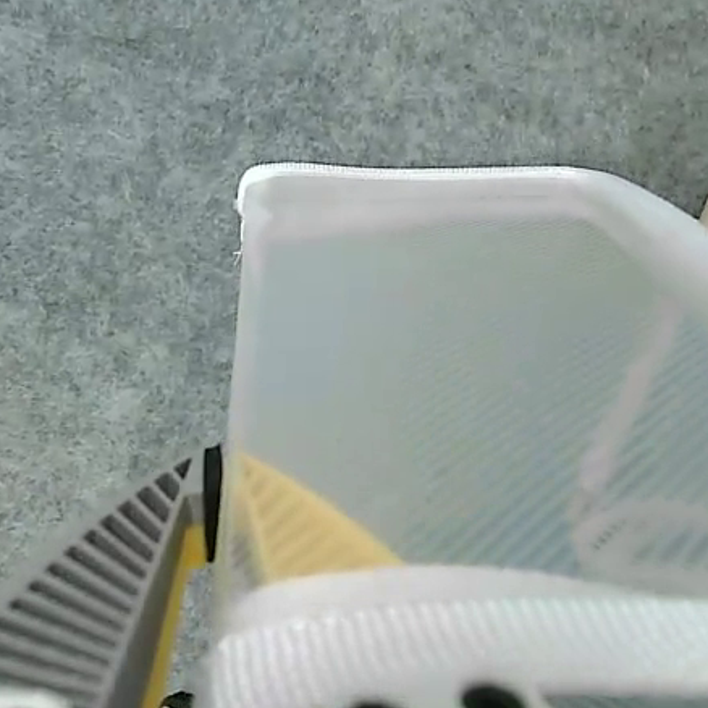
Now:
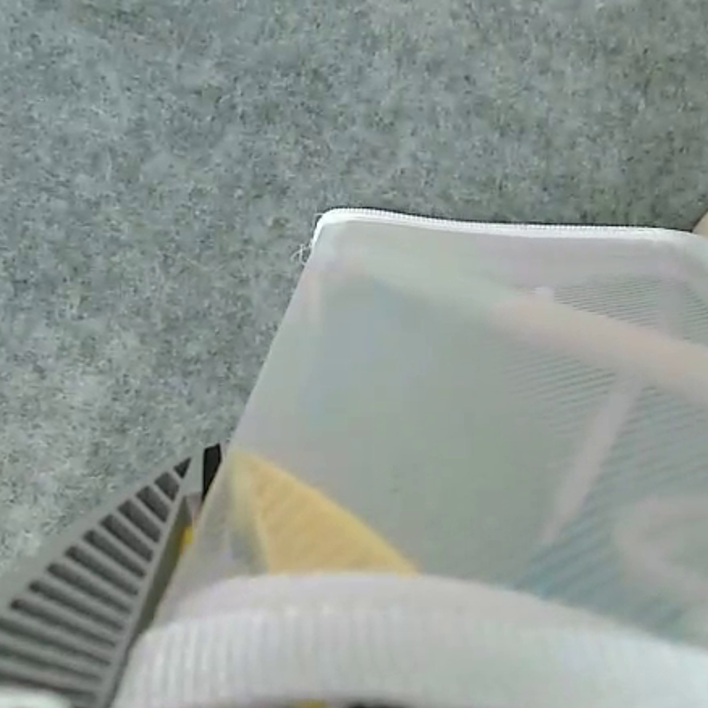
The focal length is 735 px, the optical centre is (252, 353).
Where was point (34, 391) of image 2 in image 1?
[72, 409]
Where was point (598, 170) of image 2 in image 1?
[610, 143]
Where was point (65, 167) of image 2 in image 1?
[86, 190]
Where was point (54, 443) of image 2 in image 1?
[94, 459]
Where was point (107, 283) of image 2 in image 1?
[134, 298]
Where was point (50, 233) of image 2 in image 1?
[77, 255]
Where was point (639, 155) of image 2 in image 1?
[649, 124]
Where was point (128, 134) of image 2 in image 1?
[144, 154]
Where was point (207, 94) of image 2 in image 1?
[216, 108]
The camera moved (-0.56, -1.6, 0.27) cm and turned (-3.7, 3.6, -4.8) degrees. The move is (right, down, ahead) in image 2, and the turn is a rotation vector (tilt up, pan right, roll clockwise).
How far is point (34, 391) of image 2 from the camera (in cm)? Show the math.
Match in image 1: (72, 409)
Lens distortion: small
Corrected for the turn = (72, 409) rotated by (3.7, -3.6, 4.8) degrees = (21, 345)
Disparity in y = 345 - 391 = -46 px
Pixels from centre = 345 - 353 = -8 px
Depth = (focal length * move down - pixels from centre * move ahead) / disparity = (735 * (-1.6) - (-8) * 0.27) / (-46) = (-1176 - (-2.16)) / (-46) = -1173.84 / (-46) = 25.5 cm
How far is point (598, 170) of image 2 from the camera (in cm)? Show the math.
Match in image 1: (610, 143)
Lens distortion: small
Corrected for the turn = (610, 143) rotated by (3.7, -3.6, 4.8) degrees = (579, 126)
Disparity in y = 126 - 170 = -44 px
Pixels from centre = 126 - 353 = -227 px
Depth = (focal length * move down - pixels from centre * move ahead) / disparity = (735 * (-1.6) - (-227) * 0.27) / (-44) = (-1176 - (-61.29)) / (-44) = -1114.71 / (-44) = 25.3 cm
